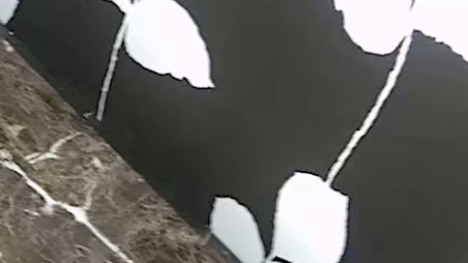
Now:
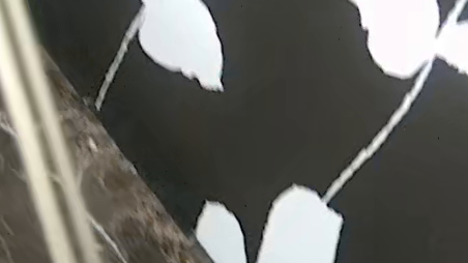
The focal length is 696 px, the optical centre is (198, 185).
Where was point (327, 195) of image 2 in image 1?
[329, 177]
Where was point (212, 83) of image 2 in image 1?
[202, 81]
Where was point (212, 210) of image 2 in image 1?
[223, 205]
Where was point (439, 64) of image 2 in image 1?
[417, 37]
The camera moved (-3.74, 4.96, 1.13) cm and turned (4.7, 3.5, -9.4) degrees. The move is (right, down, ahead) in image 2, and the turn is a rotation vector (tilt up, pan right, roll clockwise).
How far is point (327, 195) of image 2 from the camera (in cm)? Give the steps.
Same point in image 1: (329, 177)
Lens distortion: small
Without the rotation = (329, 177) rotated by (-4.7, -3.5, 9.4) degrees = (281, 252)
Shift in y = 252 - 195 = 57 px
Pixels from centre = 252 - 185 = 67 px
Depth = (focal length * move down - pixels from centre * move ahead) / shift = (696 * 4.96 - 67 * 1.13) / 57 = (3452.16 - 75.71) / 57 = 3376.45 / 57 = 59.2 cm
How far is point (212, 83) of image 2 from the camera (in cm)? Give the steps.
Same point in image 1: (202, 81)
Lens distortion: small, but non-square pixels can throw off triangulation
Depth by eye ≈ 63.1 cm
